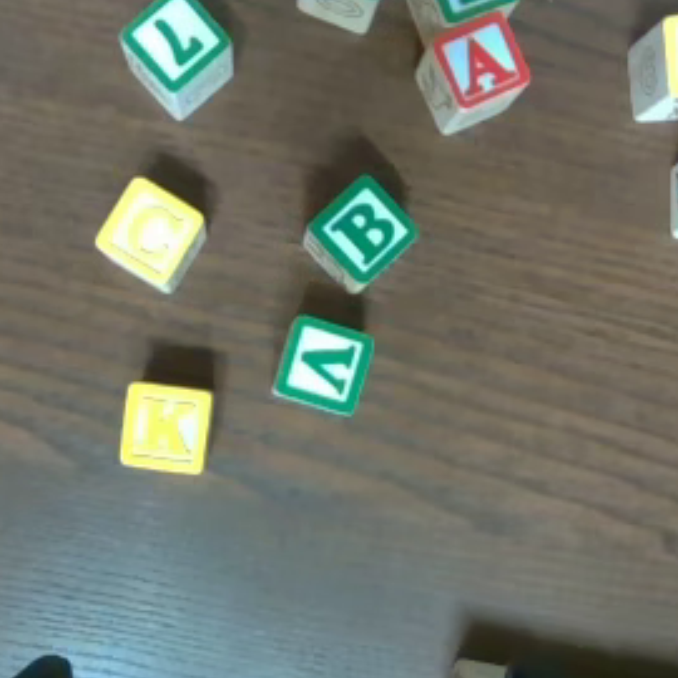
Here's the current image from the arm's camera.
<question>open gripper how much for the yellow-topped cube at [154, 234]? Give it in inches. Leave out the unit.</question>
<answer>1.3</answer>
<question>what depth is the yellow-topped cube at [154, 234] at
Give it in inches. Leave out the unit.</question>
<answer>11.5</answer>
